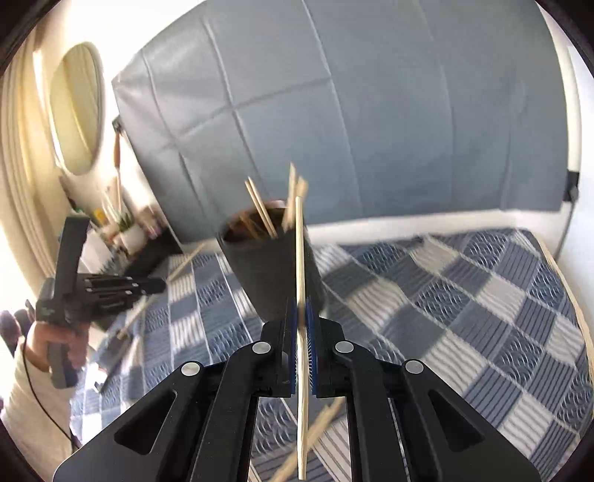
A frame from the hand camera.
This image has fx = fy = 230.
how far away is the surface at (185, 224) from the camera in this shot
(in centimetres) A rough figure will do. about 64 cm
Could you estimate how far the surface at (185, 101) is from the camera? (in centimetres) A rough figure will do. about 40 cm
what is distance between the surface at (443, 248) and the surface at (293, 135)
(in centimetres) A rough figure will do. about 35 cm
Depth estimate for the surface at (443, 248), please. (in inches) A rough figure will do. about 14 in
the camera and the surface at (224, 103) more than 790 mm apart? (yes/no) no
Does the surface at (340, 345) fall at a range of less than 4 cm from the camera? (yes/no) no
